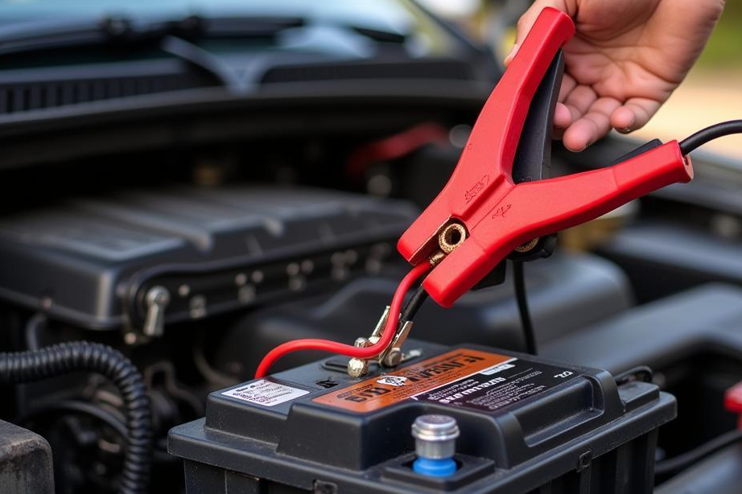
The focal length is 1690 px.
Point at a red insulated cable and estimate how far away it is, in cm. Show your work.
Pixel: (345, 347)
Edges: (256, 376), (429, 269)
Size in the image = sqrt((429 - 256)**2 + (376 - 269)**2) = 203 px
Actual size ~ 10.8 cm
Distance from the camera = focal length * actual size / size in the image = 1690 * 10.8 / 203 = 89.9 cm
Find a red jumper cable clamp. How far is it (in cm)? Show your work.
Pixel: (517, 176)
Edges: (422, 285), (570, 20)
Size in the image = sqrt((570 - 422)**2 + (285 - 20)**2) = 304 px
Actual size ~ 16.2 cm
Distance from the camera = focal length * actual size / size in the image = 1690 * 16.2 / 304 = 90.1 cm
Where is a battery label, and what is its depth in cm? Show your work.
Pixel: (454, 384)
Edges: (313, 398), (572, 373)
Size in the image = sqrt((572 - 313)**2 + (398 - 373)**2) = 260 px
Actual size ~ 13.6 cm
Distance from the camera = focal length * actual size / size in the image = 1690 * 13.6 / 260 = 88.4 cm
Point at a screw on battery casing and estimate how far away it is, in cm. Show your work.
Pixel: (434, 445)
Edges: (434, 414), (436, 476)
Size in the image = sqrt((436 - 434)**2 + (476 - 414)**2) = 62 px
Actual size ~ 3.0 cm
Distance from the camera = focal length * actual size / size in the image = 1690 * 3.0 / 62 = 81.8 cm
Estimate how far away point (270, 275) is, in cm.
117.6
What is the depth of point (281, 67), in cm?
133.3
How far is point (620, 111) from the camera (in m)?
1.03
